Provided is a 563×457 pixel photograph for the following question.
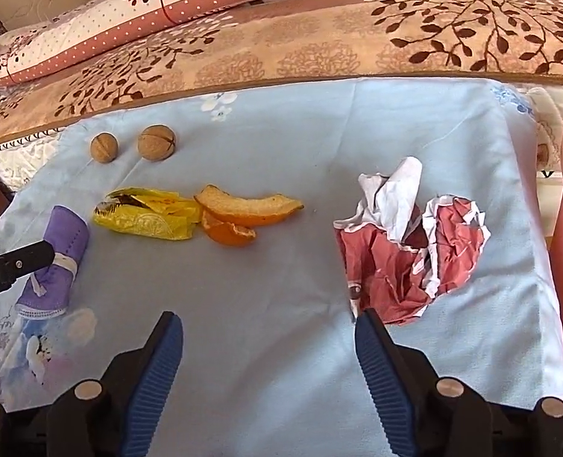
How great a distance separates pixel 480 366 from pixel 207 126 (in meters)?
0.318

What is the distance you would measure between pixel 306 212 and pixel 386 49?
0.914 feet

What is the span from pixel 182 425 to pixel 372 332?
0.119 meters

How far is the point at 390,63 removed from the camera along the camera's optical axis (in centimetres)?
39.7

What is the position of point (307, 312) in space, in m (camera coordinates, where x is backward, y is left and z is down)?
(-0.193, -0.014, 0.045)

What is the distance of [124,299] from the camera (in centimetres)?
23.3

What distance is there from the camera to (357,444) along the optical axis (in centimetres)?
13.9

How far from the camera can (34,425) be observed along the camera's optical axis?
6.4cm

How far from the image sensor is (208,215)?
243 mm

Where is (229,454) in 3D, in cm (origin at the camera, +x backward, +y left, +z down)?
(-14.8, 2.3, 10.5)

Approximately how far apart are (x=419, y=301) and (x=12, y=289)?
328mm

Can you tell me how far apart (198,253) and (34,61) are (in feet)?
3.172

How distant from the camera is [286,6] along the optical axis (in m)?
0.554

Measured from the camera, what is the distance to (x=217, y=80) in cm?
47.2

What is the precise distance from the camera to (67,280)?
24.4 cm

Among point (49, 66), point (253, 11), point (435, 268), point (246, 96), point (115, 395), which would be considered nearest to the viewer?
point (115, 395)

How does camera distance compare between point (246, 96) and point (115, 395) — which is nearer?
point (115, 395)

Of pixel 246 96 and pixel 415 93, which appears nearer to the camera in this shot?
pixel 415 93

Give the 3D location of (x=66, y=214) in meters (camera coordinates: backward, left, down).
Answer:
(-0.271, 0.178, -0.012)

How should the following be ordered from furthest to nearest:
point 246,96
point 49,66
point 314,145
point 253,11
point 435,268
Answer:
point 49,66, point 253,11, point 246,96, point 314,145, point 435,268

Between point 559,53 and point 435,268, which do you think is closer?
point 435,268

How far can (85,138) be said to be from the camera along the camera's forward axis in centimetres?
42.2

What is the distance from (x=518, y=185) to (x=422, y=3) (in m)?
0.379
